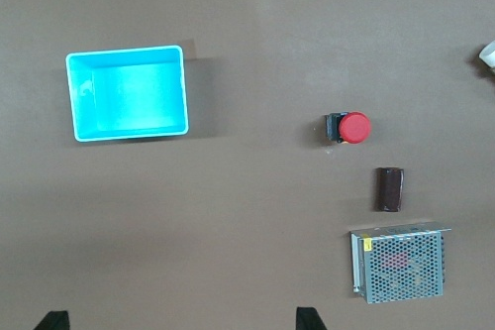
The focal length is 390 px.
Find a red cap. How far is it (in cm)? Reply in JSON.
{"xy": [354, 128], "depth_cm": 47.5}
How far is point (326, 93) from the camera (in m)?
0.54
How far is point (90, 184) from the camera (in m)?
0.56
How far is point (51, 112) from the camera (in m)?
0.55
